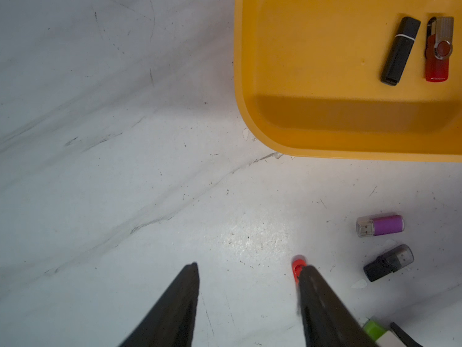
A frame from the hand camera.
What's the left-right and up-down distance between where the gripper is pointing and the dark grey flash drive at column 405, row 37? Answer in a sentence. You'd go 0.142 metres right and 0.096 metres up.
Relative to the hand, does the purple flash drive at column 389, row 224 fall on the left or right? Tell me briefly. Hmm, right.
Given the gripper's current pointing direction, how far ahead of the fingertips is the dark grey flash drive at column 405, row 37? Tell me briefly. About 0.158 metres.
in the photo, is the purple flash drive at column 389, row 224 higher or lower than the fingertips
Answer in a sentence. In the photo, the purple flash drive at column 389, row 224 appears higher than the fingertips.
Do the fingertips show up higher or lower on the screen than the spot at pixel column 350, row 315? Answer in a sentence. The fingertips are higher in the photo.
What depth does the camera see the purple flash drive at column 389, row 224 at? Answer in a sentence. The camera is 0.223 metres from the purple flash drive at column 389, row 224.
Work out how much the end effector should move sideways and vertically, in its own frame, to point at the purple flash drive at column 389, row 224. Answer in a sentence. In the gripper's own frame, pointing the fingers straight at the purple flash drive at column 389, row 224 calls for a shift of 0.146 metres right and 0.071 metres down.
